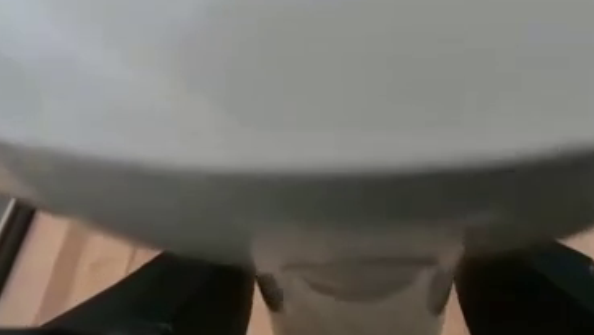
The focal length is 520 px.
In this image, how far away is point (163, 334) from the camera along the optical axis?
0.188 feet

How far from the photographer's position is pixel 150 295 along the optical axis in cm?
6.6

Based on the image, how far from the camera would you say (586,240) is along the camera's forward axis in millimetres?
522

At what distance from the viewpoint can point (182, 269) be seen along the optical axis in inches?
2.88

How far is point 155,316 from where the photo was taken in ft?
0.201

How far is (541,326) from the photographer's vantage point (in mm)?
73

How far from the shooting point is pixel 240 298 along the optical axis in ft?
0.301

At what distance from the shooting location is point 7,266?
0.619 m

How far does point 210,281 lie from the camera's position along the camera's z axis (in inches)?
2.80
